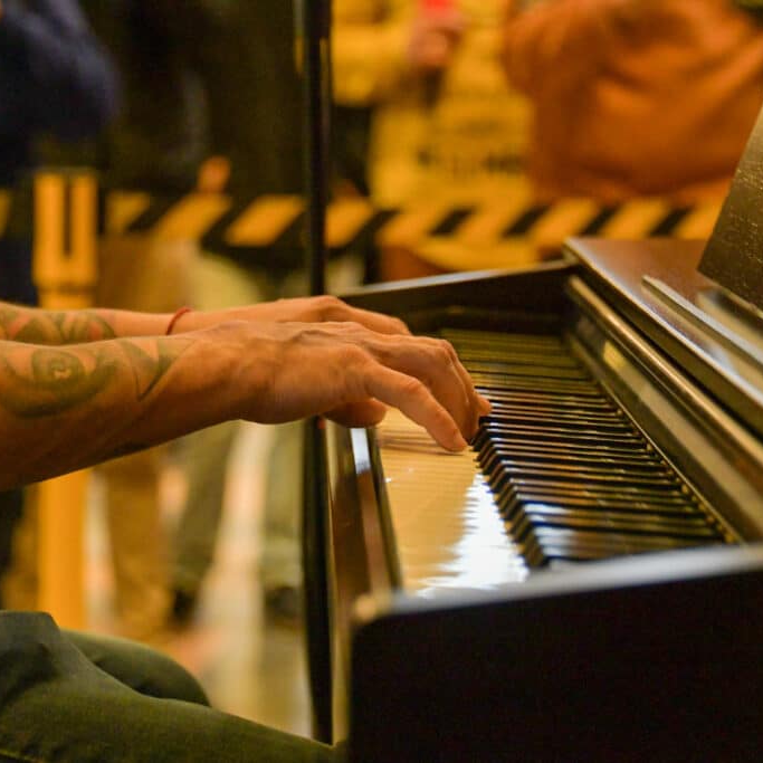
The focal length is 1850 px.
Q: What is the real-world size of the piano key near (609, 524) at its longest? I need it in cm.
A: 9 cm
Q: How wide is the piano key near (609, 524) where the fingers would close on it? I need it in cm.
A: 1 cm
